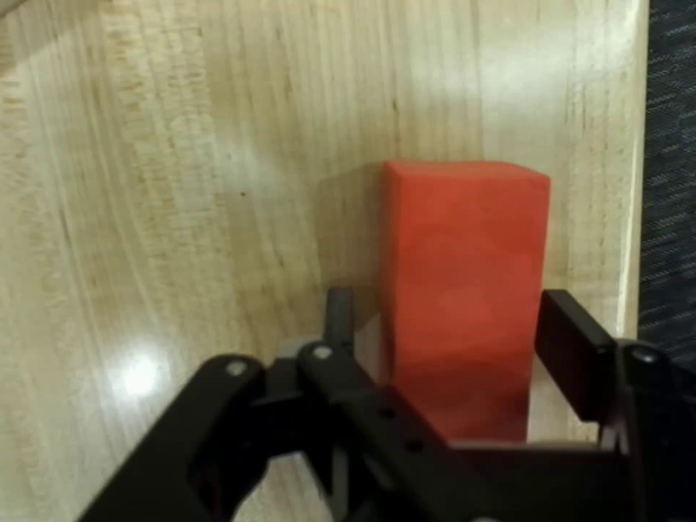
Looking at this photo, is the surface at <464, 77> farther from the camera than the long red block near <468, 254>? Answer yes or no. Yes
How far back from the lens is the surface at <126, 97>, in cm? Approximately 16 cm
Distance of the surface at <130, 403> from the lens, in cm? Approximately 18 cm
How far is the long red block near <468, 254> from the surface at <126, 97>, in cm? Approximately 11 cm
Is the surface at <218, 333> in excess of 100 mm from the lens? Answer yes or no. Yes
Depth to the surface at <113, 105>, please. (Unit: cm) Approximately 16 cm
